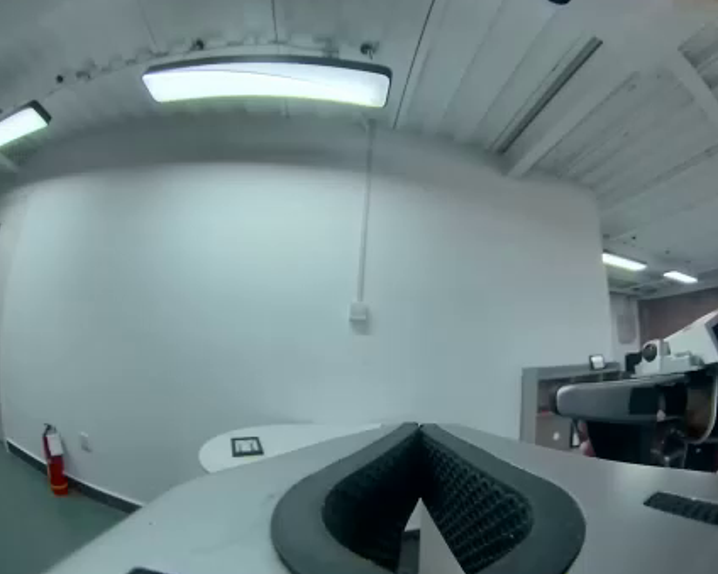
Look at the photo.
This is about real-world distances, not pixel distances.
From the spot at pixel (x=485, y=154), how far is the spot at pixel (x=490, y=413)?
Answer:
Roughly 5.7 feet in a straight line.
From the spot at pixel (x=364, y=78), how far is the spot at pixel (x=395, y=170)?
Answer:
Roughly 2.1 feet in a straight line.
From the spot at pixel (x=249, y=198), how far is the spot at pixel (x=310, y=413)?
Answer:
Roughly 4.0 feet in a straight line.
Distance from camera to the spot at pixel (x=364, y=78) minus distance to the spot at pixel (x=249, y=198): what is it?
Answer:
Close to -1.7 feet.
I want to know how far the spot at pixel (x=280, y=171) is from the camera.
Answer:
Estimated at 4.8 feet.
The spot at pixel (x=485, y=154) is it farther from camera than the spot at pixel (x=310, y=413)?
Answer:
Yep
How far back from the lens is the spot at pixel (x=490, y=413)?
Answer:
About 4.0 feet.
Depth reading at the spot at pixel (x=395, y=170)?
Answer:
Roughly 4.9 feet.
